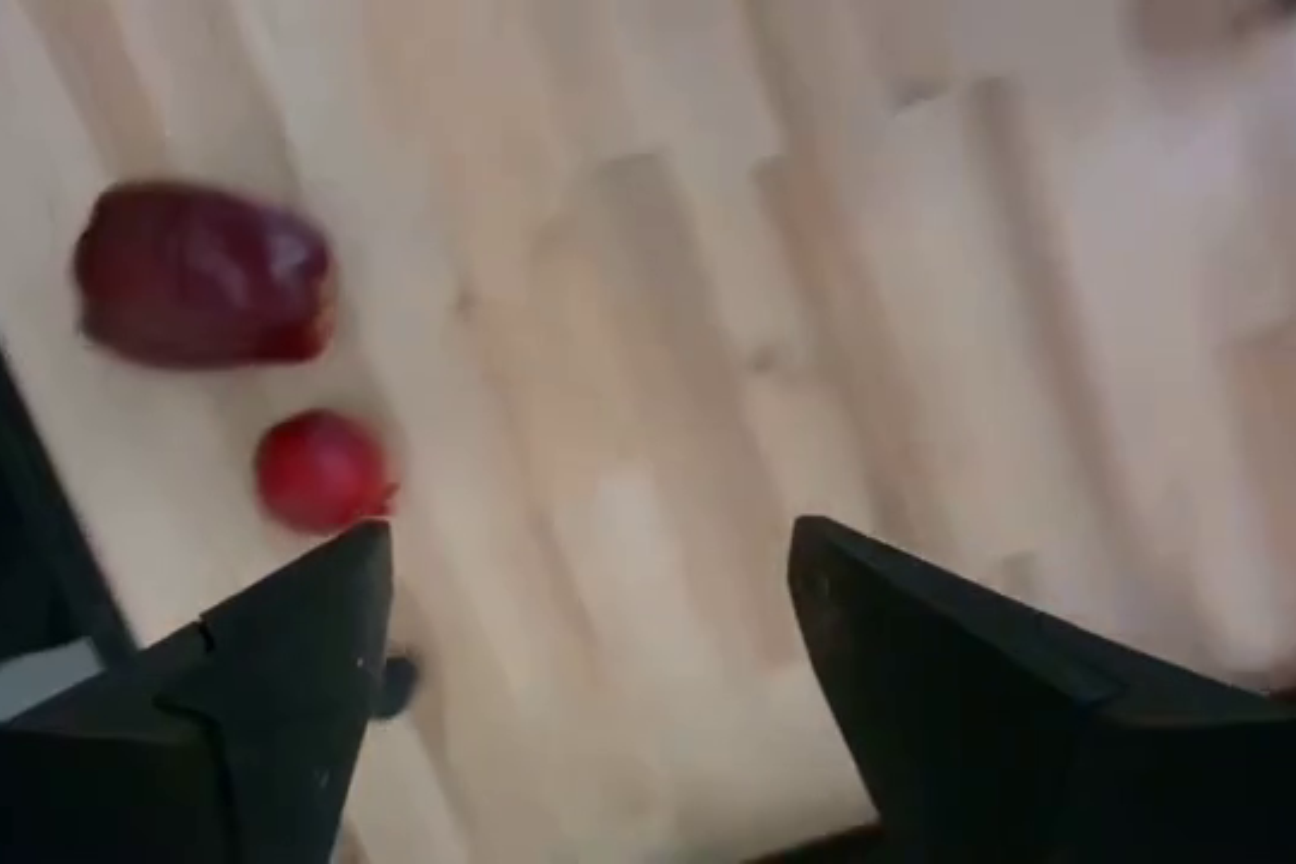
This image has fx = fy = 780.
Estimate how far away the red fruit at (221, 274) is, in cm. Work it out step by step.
Actual size ≈ 8.0 cm
Edges: (75, 274), (330, 274)
Size in pixels = 330 - 75 = 255 px
Distance = focal length × actual size / size in pixels = 780 × 8.0 / 255 = 24.5 cm
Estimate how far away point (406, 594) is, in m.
0.33
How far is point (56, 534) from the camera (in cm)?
32.7
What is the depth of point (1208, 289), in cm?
29.8
